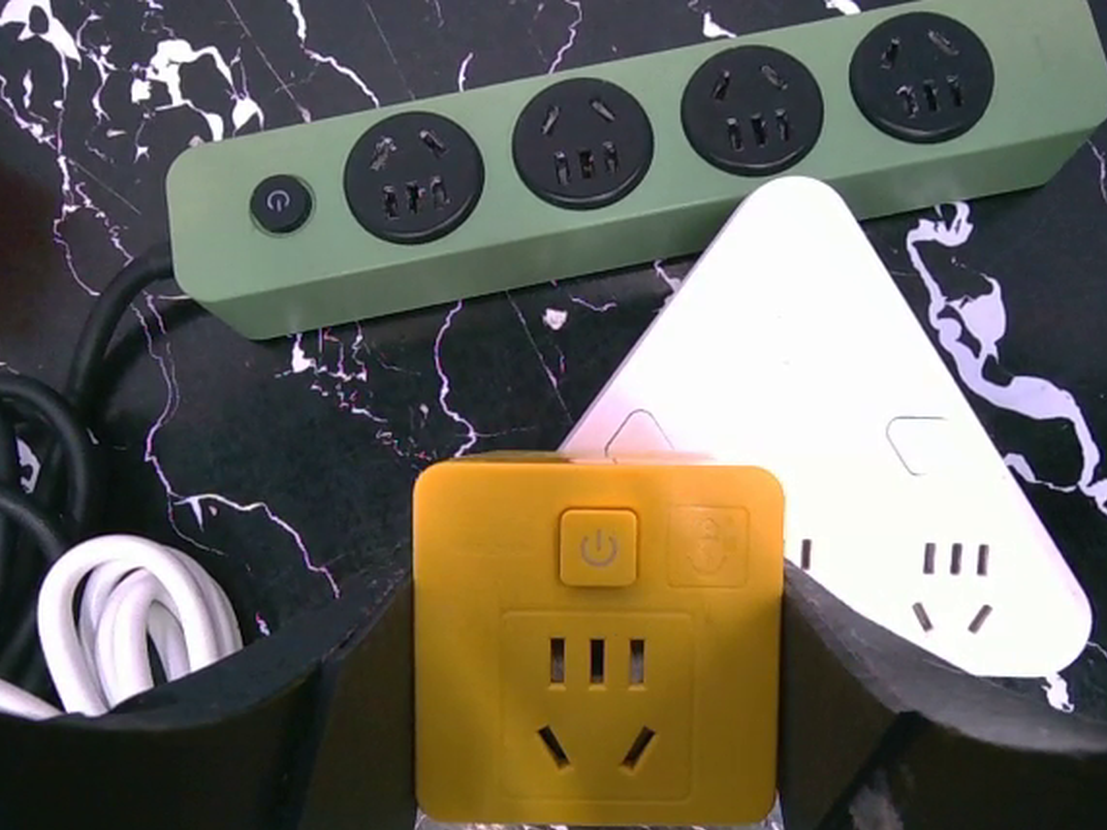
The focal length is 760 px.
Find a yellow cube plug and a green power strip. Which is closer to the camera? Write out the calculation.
Yellow cube plug: pixel (598, 640), depth ≈ 11.8 cm
Green power strip: pixel (632, 156), depth ≈ 19.3 cm
Compare the depths: 11.8 < 19.3
Answer: yellow cube plug
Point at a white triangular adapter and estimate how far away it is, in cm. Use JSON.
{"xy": [844, 485], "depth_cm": 17.4}
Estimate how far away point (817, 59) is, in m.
0.197
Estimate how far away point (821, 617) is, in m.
0.108
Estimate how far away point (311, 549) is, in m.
0.216
